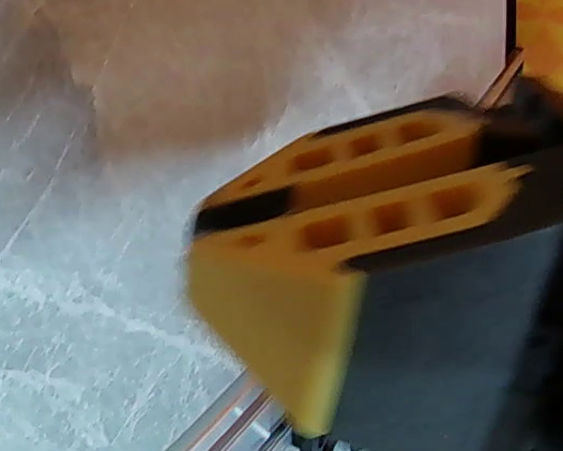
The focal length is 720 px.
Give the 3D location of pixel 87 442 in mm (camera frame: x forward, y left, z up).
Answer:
(187, 51, -61)

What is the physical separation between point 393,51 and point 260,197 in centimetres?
19.0

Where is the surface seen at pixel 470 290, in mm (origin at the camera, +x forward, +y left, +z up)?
(114, -31, -11)

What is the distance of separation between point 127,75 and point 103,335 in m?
0.07

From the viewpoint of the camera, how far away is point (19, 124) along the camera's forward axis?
0.464 feet

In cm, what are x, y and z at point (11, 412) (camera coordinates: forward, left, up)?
(15.8, 6.2, -4.6)

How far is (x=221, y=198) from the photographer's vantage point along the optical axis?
0.15 meters

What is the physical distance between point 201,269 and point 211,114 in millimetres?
79

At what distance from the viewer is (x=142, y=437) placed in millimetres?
210

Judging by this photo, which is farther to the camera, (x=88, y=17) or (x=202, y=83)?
(x=202, y=83)

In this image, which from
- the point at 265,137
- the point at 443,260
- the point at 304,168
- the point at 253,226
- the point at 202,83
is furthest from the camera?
the point at 265,137

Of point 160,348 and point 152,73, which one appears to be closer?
point 152,73

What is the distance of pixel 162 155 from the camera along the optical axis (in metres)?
0.19

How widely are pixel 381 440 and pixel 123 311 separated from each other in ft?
0.28

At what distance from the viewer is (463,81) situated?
423mm

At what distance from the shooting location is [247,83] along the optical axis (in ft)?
0.70

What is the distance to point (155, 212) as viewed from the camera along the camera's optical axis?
0.622 feet

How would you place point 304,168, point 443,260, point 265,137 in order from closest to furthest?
point 443,260 → point 304,168 → point 265,137

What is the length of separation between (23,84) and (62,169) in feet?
0.08

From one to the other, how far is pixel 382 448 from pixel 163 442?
0.11m

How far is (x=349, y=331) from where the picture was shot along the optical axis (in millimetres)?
116

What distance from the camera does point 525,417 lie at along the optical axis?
13.5 centimetres

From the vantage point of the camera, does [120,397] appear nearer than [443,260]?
No
